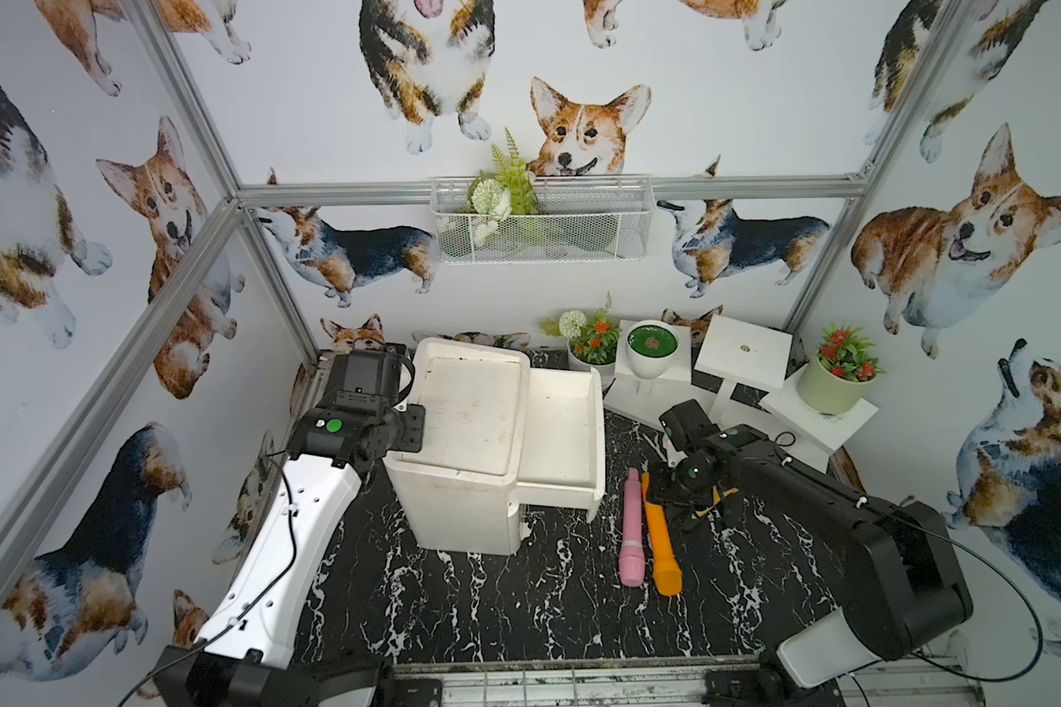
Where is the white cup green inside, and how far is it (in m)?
(651, 346), 0.926 m
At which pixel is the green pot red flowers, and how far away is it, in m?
(831, 383), 0.844 m
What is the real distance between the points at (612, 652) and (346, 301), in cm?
91.6
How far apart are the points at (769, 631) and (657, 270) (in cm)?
73.8
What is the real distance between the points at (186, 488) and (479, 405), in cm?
48.7
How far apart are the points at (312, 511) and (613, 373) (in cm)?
66.3
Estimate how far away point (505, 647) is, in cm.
81.0
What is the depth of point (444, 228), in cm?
90.8
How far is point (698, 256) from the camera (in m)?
1.09
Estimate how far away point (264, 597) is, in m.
0.41
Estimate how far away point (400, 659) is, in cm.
80.0
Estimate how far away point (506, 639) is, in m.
0.82
